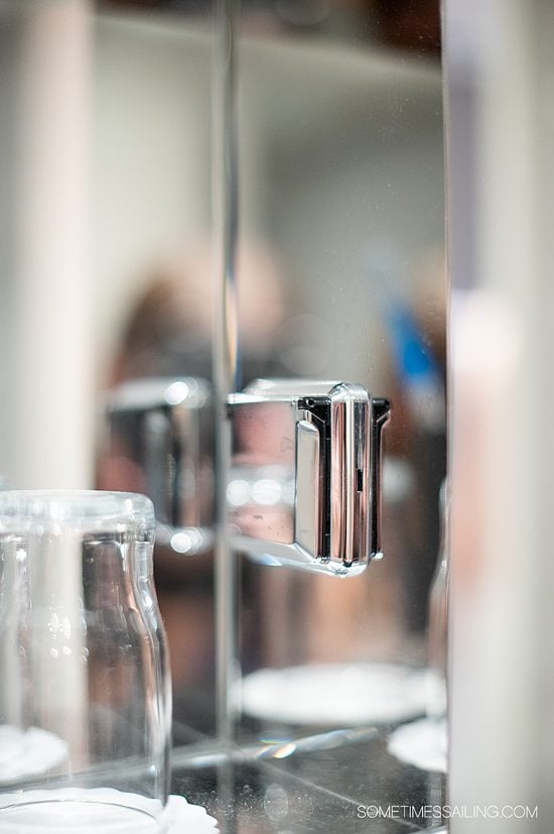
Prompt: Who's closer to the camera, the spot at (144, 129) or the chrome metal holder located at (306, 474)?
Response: the chrome metal holder located at (306, 474)

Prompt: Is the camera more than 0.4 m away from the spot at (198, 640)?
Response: yes

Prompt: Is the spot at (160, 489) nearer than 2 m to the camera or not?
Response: yes

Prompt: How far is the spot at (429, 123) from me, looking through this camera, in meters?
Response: 0.612 m

